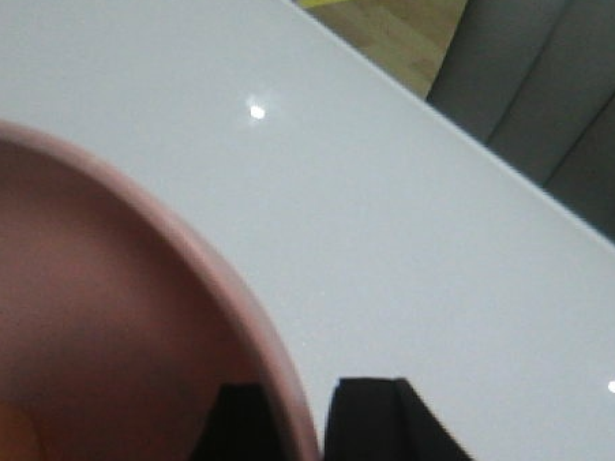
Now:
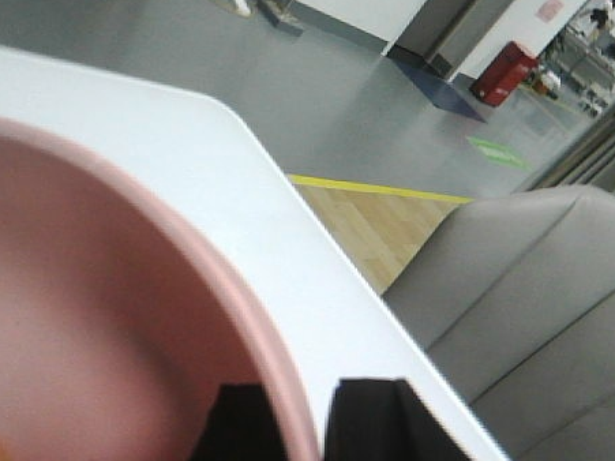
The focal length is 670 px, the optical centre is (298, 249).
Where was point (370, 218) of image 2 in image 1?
[407, 17]
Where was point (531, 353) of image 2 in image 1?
[604, 105]
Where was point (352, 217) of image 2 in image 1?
[387, 21]
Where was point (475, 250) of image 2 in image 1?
[518, 9]
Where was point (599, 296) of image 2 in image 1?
out of view
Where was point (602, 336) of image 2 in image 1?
out of view
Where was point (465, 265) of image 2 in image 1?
[511, 30]
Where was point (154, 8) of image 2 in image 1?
out of view
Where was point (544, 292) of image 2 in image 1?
[607, 33]
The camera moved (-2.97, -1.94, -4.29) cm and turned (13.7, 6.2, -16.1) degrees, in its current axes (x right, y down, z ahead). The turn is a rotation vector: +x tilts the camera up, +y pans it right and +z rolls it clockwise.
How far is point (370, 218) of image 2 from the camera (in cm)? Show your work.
Match in image 1: (407, 17)
Lens distortion: small
Without the rotation = (407, 17) rotated by (-13.7, -6.2, 16.1) degrees = (365, 212)
Parallax in y = 212 − 218 = -6 px, too small to triangulate
Depth ≈ 286.5 cm
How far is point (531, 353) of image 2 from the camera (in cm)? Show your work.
Match in image 1: (604, 105)
Lens distortion: small
Without the rotation = (604, 105) rotated by (-13.7, -6.2, 16.1) degrees = (523, 344)
Parallax in y = 344 − 353 = -9 px, too small to triangulate
Depth ≈ 108.9 cm
